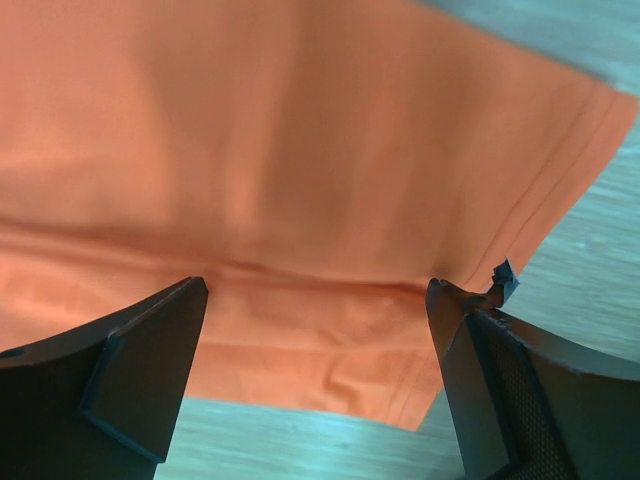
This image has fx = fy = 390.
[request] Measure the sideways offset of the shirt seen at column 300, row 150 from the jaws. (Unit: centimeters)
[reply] 0.5 cm to the left
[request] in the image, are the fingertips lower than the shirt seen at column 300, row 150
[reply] yes
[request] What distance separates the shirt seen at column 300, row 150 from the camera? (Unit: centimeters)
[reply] roughly 14.5 cm
